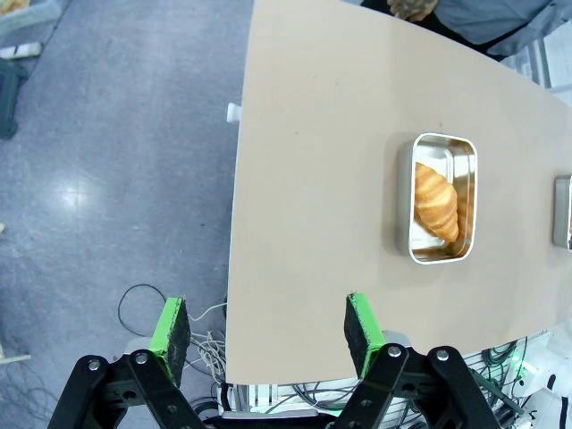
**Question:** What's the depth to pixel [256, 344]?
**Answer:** Close to 44.9 cm.

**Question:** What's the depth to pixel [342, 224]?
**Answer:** Close to 45.4 cm.

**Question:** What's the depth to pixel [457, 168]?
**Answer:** Close to 46.9 cm.

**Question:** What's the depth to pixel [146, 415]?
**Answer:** Close to 134.8 cm.

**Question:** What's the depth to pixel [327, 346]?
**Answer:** Close to 47.3 cm.

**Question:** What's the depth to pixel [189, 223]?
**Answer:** Close to 131.2 cm.

